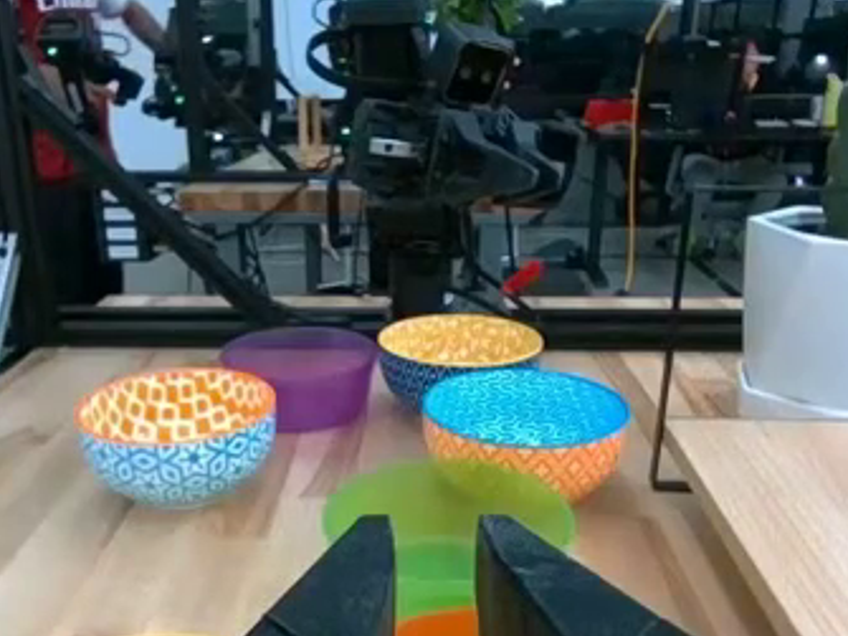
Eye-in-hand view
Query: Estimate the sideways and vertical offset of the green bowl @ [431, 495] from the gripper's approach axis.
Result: Right 2.1cm, then down 13.5cm
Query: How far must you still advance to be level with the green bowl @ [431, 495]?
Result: Roughly 30.9cm
